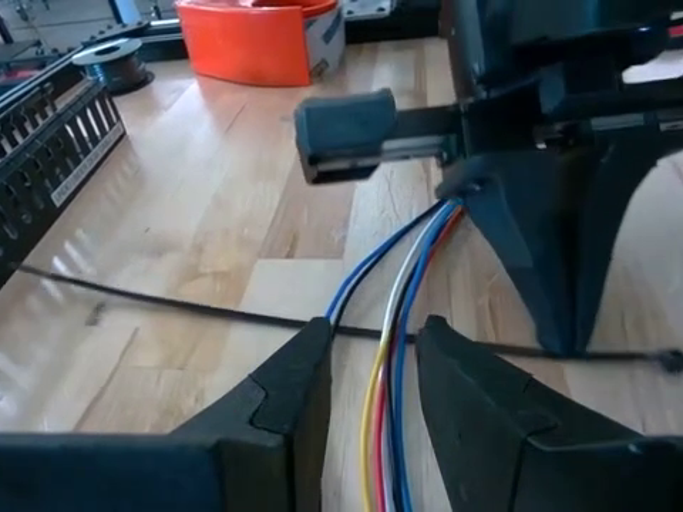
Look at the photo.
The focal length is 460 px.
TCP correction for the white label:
left by 180 mm, up by 5 mm
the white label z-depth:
317 mm
